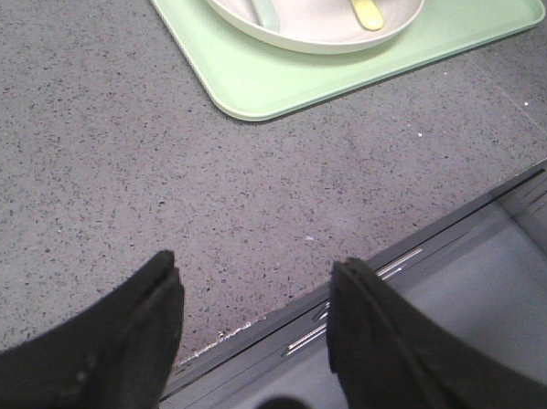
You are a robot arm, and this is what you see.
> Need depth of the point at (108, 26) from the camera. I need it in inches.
Roughly 14.5 in.
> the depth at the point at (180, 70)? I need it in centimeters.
Roughly 35.8 cm.
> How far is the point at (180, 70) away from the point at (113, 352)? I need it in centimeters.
Roughly 31.6 cm.
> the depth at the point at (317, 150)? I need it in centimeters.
Roughly 34.3 cm.
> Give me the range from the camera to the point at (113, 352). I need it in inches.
Roughly 3.0 in.
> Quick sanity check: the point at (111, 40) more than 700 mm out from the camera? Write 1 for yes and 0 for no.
0
